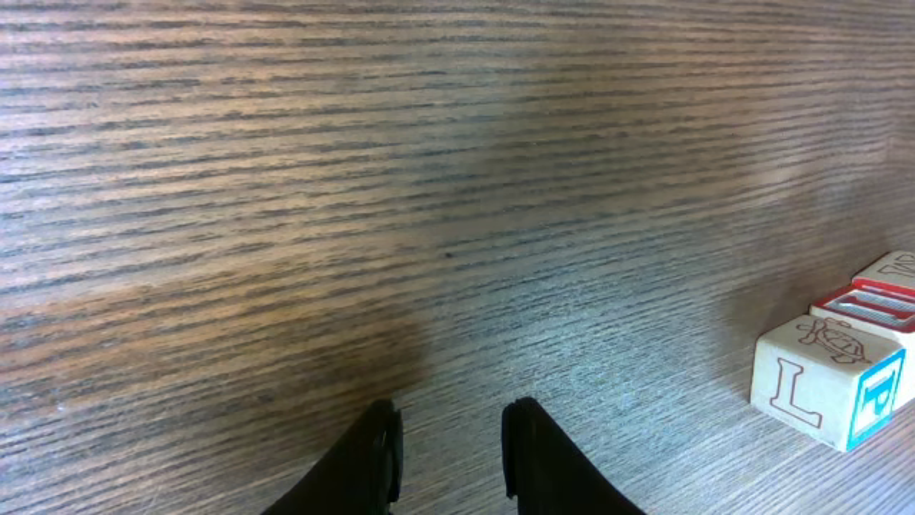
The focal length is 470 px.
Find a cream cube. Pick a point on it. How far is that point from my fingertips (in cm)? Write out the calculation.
Where the fingertips would meet: pixel (453, 423), depth ~ 9.5 cm
Cream cube: pixel (827, 366), depth ~ 14.4 cm
Ahead = object depth - fingertip depth = 14.4 - 9.5 = 4.9 cm
Right of the fingertips ~ 11.7 cm
Down from the fingertips ~ 0.0 cm
Total distance = sqrt(ahead**2 + right**2 + down**2) = sqrt(4.9**2 + 11.7**2 + 0.0**2) = 12.7 cm
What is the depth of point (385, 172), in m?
0.089
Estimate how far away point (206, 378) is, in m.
0.083
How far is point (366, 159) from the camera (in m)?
0.087
